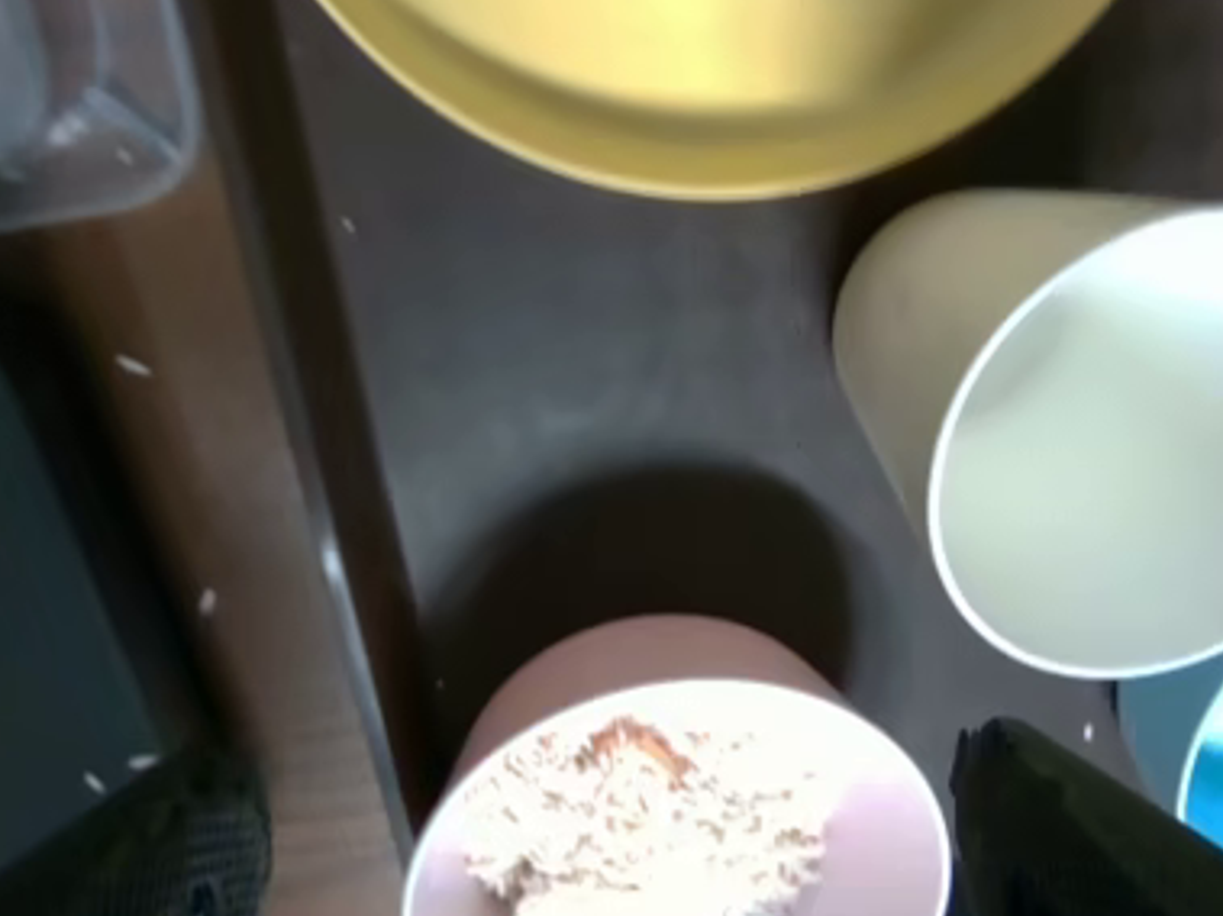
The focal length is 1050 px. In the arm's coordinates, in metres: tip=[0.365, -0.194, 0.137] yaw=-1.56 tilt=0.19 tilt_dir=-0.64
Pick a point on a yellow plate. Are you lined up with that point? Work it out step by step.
Yellow plate: at (711, 11)
Going straight down, the gripper lands at: (524, 369)
Offset right in the image ≈ 0.037 m
Offset up in the image ≈ 0.075 m
Image right, in the arm's axes = (cos(yaw), sin(yaw)) = (cos(-1.56), sin(-1.56)) = (0.011, -1.000)
Image up, in the arm's axes = (-sin(yaw), cos(yaw)) = (1.000, 0.011)
Move = offset right × image right + offset up × image up = 0.037 × (0.011, -1.000) + 0.075 × (1.000, 0.011) = (0.075, -0.036) m
New position = tip + move = (0.365, -0.194) + (0.075, -0.036) = (0.440, -0.230) m
Length of the move = √(0.075² + (-0.036)²) = 0.083 m
Lined up (within 0.02 m)? 0.083 ≥ 0.02, so no
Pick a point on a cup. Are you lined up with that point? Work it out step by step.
Cup: at (1127, 375)
Going straight down, the gripper lands at: (524, 369)
Offset right in the image ≈ 0.119 m
Offset up in the image ≈ 0.006 m
Image right, in the arm's axes = (cos(yaw), sin(yaw)) = (cos(-1.56), sin(-1.56)) = (0.011, -1.000)
Image up, in the arm's axes = (-sin(yaw), cos(yaw)) = (1.000, 0.011)
Move = offset right × image right + offset up × image up = 0.119 × (0.011, -1.000) + 0.006 × (1.000, 0.011) = (0.007, -0.119) m
New position = tip + move = (0.365, -0.194) + (0.007, -0.119) = (0.372, -0.313) m
Length of the move = √(0.007² + (-0.119)²) = 0.119 m
Lined up (within 0.02 m)? 0.119 ≥ 0.02, so no
